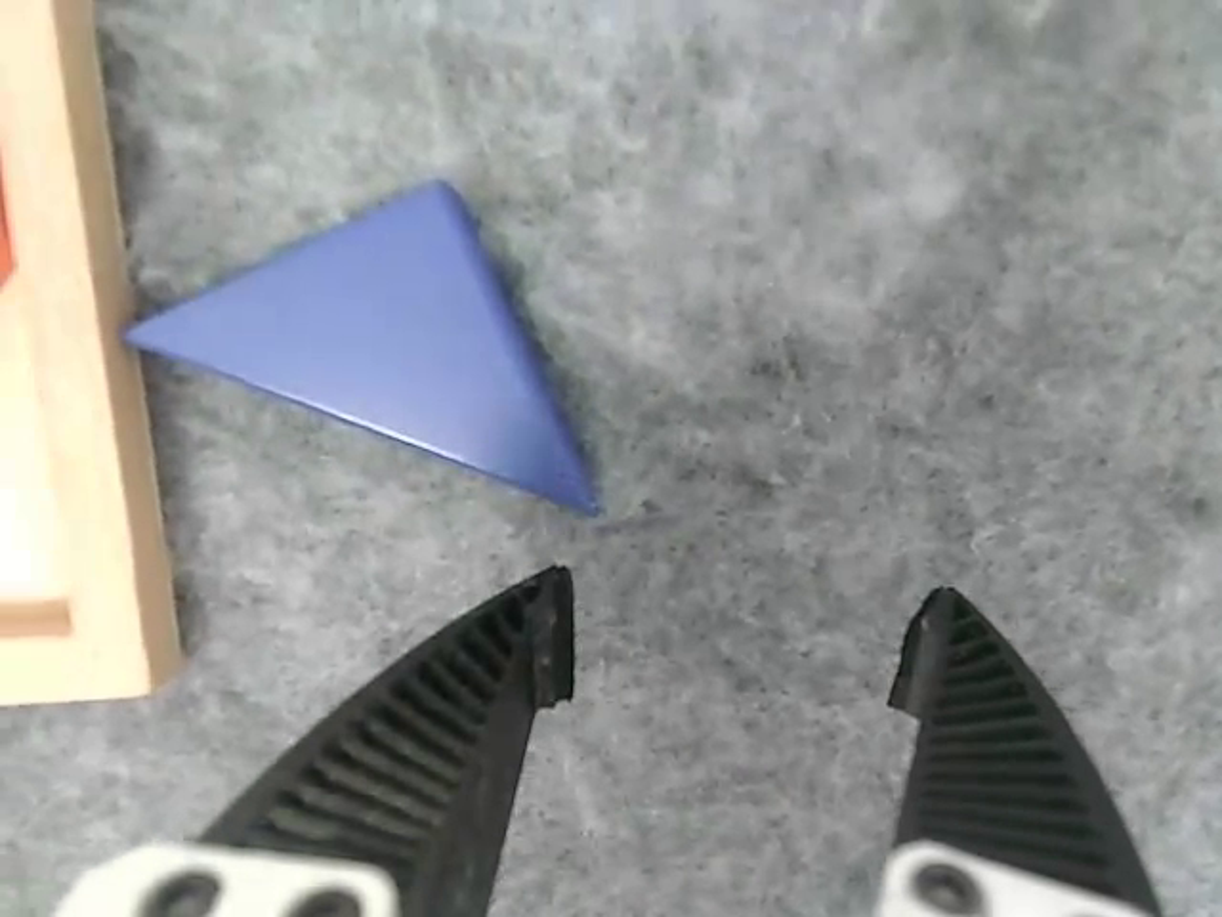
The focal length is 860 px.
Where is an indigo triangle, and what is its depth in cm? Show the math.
Location: (373, 344)
Opposite edges: (360, 427), (450, 187)
Size in pixels = √((450 - 360)² + (427 - 187)²) = 256 px
Physical size ≈ 3.4 cm
Distance from the camera = focal length · physical size / size in pixels = 860 · 3.4 / 256 = 11.4 cm
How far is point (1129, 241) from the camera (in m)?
0.124
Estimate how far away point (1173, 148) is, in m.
0.122
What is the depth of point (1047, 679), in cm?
13.6
